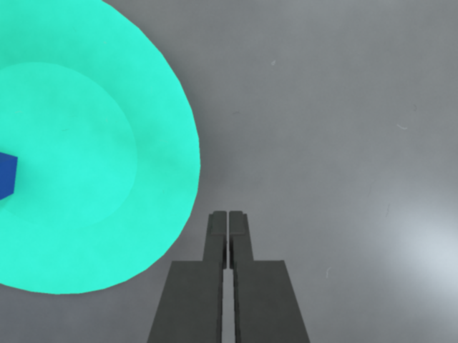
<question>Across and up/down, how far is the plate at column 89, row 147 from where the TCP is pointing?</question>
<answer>8.5 cm to the left; 3.4 cm up</answer>
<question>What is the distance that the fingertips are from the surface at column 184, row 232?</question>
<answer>about 5.7 cm</answer>
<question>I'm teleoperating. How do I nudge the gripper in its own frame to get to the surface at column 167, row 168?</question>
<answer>3.6 cm to the left; 2.4 cm up; 2.9 cm forward</answer>
